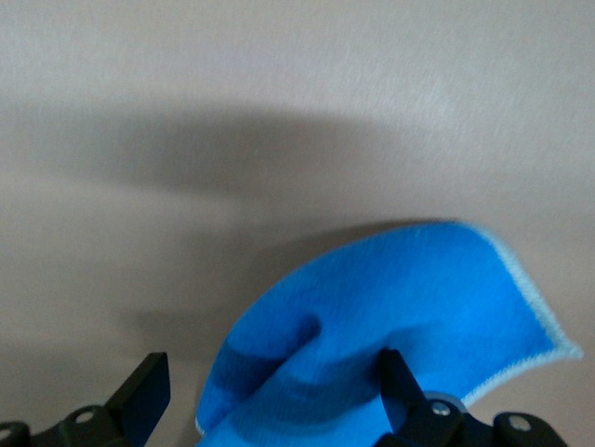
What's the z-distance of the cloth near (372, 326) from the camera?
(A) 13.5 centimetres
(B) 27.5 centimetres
A
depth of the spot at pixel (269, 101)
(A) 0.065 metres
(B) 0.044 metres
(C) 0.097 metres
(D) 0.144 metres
D
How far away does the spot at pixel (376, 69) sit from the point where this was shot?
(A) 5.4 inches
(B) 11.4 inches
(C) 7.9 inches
A
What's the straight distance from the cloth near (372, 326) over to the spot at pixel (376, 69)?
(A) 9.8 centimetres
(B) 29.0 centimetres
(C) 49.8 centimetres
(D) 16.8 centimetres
A
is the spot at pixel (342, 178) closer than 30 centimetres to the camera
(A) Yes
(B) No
A
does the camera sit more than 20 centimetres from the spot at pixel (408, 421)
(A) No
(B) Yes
A
